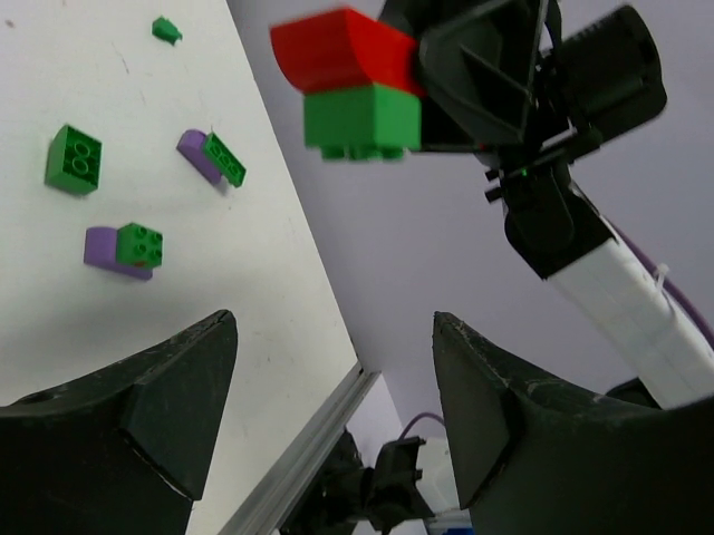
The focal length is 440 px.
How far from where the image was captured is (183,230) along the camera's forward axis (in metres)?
0.474

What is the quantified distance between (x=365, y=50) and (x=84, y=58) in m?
0.407

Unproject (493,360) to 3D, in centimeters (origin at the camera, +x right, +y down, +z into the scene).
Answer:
(3.3, 2.0, 9.8)

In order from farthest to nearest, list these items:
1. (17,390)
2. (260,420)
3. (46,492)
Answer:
1. (260,420)
2. (17,390)
3. (46,492)

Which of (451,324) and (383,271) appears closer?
(451,324)

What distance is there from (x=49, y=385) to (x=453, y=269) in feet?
1.906

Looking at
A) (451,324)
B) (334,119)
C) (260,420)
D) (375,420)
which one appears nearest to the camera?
(451,324)

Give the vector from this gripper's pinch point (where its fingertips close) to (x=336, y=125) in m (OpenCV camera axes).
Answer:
(0.001, -0.067, 0.000)

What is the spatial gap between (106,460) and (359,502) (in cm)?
51.7

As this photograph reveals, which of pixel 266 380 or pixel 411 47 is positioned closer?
pixel 411 47

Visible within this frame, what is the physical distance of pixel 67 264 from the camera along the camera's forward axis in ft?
1.141

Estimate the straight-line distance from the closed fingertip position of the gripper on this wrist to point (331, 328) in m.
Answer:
0.573

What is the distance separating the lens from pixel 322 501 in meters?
0.545

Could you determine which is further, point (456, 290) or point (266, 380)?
point (456, 290)

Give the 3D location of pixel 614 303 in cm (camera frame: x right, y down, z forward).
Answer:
(20.0, 2.4, 32.8)

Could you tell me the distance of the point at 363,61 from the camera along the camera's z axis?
0.444 feet

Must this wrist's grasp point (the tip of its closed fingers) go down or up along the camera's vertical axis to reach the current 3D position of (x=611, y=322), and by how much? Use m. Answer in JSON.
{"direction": "down", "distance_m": 0.023}

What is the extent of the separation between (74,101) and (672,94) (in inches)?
27.73

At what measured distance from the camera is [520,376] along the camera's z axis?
3.50 inches

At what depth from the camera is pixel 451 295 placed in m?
0.745

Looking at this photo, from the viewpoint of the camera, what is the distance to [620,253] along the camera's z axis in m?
0.307

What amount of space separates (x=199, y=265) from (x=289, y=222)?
228 millimetres

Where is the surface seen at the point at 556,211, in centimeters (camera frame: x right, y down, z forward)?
(13.8, -4.0, 29.1)

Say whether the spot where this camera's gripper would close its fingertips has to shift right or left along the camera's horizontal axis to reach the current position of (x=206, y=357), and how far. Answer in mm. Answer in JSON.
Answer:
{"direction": "left", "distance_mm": 33}

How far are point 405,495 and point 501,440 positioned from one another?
0.457 m

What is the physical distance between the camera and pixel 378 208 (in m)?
0.751

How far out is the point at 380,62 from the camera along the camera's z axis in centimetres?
14.2
